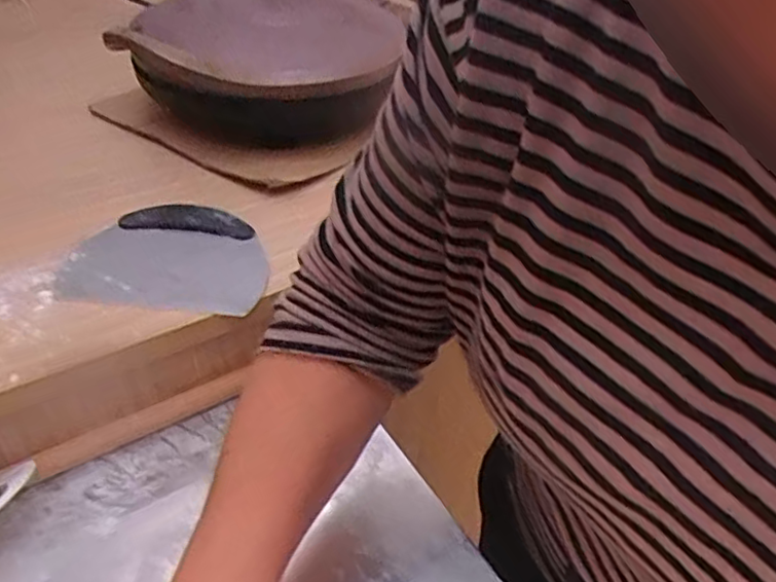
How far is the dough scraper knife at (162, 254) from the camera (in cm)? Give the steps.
Opposite edges: (57, 268), (266, 289)
Physical size across the line of sight: about 17.3 cm
Apparent size = sqrt((266 - 57)^2 + (289 - 268)^2) = 210 px
Focal length: about 660 px
Distance = focal length * physical size / apparent size = 660 * 17.3 / 210 = 54.4 cm
